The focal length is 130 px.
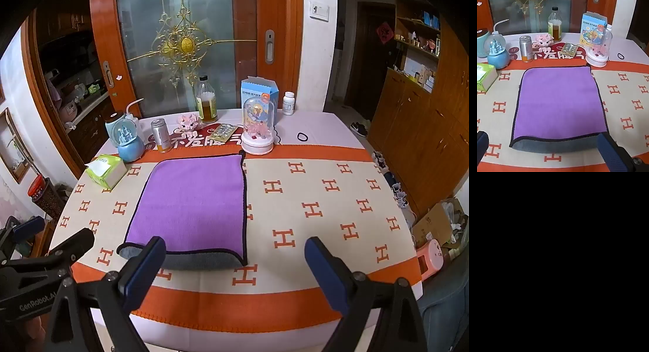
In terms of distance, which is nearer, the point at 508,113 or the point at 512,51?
the point at 508,113

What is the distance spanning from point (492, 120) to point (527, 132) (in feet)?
0.412

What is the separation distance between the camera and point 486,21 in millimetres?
656

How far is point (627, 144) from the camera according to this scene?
348 millimetres

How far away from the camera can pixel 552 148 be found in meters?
0.319

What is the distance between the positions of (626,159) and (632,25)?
147.66 inches

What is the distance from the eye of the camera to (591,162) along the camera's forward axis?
309 mm

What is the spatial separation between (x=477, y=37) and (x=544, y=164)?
0.601m

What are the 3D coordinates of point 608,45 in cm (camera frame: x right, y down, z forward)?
(19.7, -17.5, 51.4)

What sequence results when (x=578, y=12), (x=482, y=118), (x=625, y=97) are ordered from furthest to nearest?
(x=578, y=12) > (x=625, y=97) > (x=482, y=118)

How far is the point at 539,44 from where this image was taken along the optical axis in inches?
23.47

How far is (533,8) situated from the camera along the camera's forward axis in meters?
0.695

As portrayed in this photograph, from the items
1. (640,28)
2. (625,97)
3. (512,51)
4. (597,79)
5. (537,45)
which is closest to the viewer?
(625,97)

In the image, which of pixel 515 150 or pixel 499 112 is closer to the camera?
pixel 515 150

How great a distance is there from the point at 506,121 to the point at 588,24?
58.5 cm

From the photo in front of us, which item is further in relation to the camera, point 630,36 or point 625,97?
point 630,36

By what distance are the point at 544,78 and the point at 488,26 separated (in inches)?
22.96

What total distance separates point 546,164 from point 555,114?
6.16 inches

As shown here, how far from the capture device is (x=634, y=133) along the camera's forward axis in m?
0.377

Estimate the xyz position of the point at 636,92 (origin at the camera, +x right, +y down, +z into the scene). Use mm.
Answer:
(323, 23, 501)

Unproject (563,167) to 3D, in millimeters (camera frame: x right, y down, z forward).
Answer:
(8, 214, 292)

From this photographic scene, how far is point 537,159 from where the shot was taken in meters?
0.300

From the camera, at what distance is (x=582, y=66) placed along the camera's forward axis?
549 millimetres
